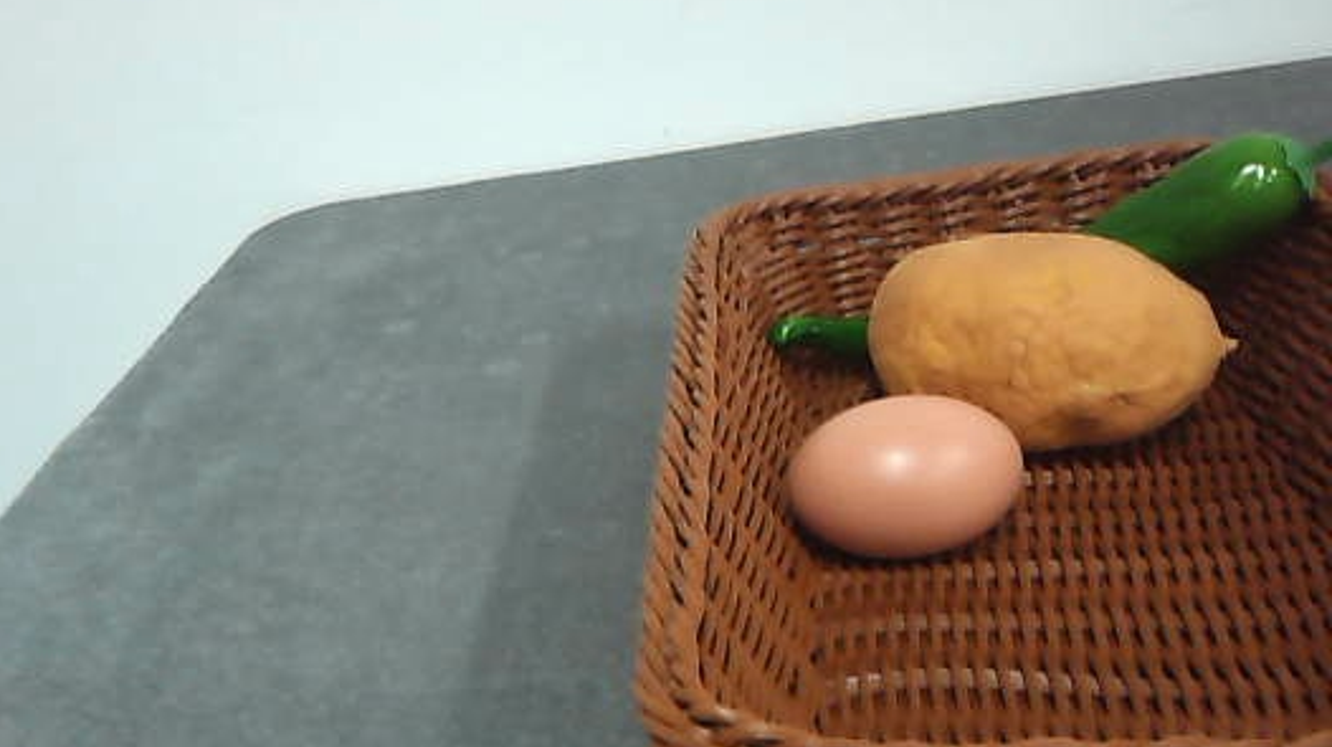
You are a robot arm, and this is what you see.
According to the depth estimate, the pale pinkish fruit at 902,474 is 12 in from the camera.
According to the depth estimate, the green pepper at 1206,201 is 14 in from the camera.
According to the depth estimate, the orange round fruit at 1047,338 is 12 in from the camera.
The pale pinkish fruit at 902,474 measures 2 in across.
